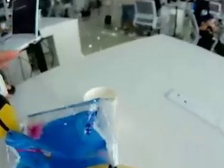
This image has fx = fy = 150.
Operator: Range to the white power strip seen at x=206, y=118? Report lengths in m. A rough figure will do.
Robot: 0.35m
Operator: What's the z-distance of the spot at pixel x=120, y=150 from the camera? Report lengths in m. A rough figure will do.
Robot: 0.30m
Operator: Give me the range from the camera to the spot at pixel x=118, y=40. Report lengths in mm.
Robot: 3365mm
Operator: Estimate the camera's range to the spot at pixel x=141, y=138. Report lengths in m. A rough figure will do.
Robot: 0.32m
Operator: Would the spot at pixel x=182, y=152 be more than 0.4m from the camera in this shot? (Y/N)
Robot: N
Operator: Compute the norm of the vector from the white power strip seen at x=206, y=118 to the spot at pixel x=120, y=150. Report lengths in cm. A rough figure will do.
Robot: 26cm
